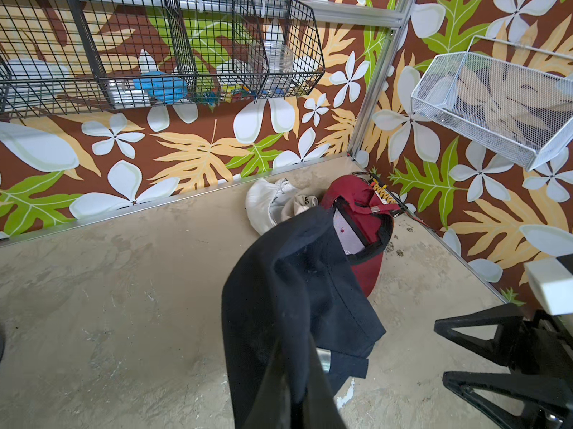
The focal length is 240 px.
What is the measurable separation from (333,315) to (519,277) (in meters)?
0.63

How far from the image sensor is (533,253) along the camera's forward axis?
1.730ft

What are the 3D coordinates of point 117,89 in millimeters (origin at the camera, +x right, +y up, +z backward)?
(-229, 159, -336)

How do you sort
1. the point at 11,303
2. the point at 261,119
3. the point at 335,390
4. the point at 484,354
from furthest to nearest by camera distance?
the point at 261,119 > the point at 11,303 > the point at 484,354 > the point at 335,390

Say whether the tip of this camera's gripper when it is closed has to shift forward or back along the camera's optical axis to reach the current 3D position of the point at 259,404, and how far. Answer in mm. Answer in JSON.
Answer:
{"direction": "back", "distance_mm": 33}

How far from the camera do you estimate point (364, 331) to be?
0.23m

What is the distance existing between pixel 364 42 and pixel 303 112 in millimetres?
236

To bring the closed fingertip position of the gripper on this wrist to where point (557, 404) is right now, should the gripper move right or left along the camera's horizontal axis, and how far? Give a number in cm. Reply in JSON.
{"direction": "right", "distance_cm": 18.8}

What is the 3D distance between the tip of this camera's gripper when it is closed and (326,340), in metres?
0.13

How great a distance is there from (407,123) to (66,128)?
2.665 ft

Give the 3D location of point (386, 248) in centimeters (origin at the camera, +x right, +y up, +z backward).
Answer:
(25.6, -8.1, -60.3)

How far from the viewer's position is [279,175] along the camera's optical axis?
0.74 metres

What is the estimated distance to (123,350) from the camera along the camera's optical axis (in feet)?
1.30

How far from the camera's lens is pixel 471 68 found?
0.53m

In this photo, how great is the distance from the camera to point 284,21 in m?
0.50

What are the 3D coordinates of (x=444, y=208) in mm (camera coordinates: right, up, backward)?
(461, 17, -682)

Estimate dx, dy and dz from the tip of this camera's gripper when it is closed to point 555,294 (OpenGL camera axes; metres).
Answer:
(0.194, -0.006, -0.073)

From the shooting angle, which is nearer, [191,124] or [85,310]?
[85,310]

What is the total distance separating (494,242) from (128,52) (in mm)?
879

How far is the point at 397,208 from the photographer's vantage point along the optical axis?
558mm

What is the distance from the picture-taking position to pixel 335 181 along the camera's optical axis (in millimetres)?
494

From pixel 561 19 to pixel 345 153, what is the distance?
586mm

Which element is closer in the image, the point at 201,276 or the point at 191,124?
the point at 201,276

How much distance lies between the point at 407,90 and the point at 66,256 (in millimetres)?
903

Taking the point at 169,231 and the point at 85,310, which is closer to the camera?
the point at 85,310

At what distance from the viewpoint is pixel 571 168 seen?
436 mm

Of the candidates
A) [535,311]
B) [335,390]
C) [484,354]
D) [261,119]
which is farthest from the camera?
[261,119]
